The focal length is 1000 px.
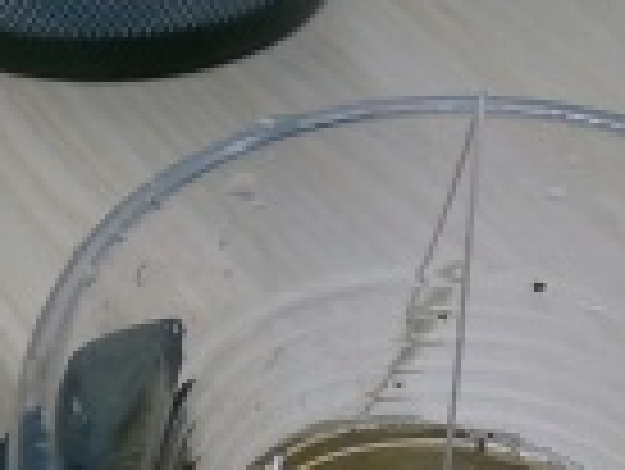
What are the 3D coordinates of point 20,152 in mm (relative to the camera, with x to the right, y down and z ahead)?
(-85, -24, 301)

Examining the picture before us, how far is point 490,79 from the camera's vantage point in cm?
35.6

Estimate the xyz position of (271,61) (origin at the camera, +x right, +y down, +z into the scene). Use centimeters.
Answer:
(-1.3, -5.8, 34.7)

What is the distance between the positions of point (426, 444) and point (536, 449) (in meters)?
0.018

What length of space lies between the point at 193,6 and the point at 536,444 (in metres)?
0.208

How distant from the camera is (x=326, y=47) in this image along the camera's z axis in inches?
14.04

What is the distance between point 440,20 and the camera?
1.240 ft

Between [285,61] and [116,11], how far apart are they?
0.203 ft

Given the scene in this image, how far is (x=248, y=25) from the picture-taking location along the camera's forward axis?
338 mm

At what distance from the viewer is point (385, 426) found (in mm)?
158

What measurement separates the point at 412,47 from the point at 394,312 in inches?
9.16

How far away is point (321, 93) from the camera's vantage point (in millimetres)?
338

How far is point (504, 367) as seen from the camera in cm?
15.1

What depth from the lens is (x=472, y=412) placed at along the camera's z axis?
0.157 meters

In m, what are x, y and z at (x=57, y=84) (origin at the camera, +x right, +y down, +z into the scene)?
(-0.080, -0.047, 0.323)

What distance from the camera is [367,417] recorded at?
157 millimetres
